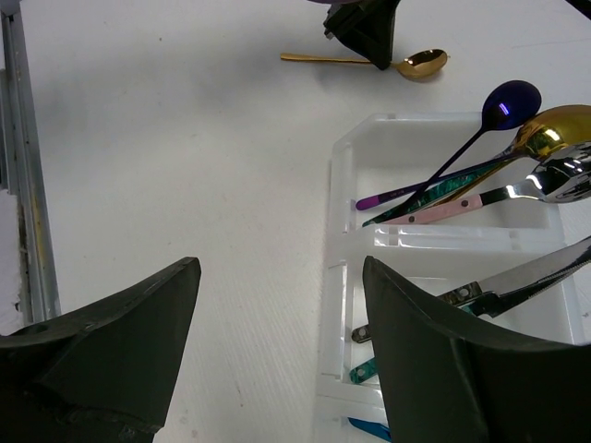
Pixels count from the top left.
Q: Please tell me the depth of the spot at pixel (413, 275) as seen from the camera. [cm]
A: 33.2 cm.
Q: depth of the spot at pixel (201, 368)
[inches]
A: 13.5 in.
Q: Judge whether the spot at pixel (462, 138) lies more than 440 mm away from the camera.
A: No.
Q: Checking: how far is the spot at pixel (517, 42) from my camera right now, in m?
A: 0.435 m.
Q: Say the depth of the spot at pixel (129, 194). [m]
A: 0.435 m.
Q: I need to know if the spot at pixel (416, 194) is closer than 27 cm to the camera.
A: No.
